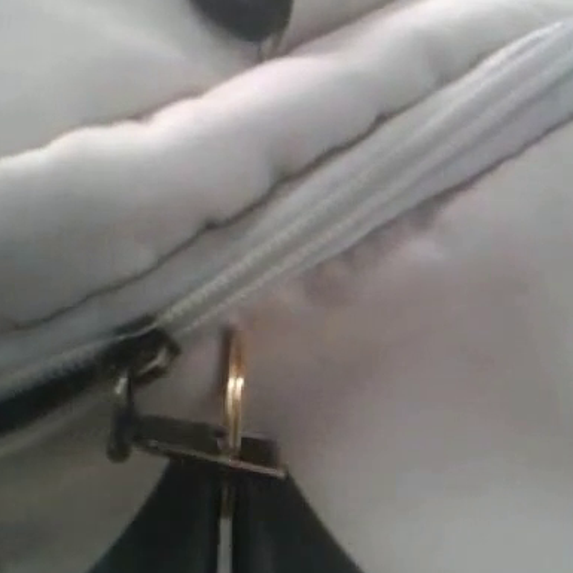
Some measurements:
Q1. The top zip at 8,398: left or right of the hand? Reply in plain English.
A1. Left for the top zip at 8,398.

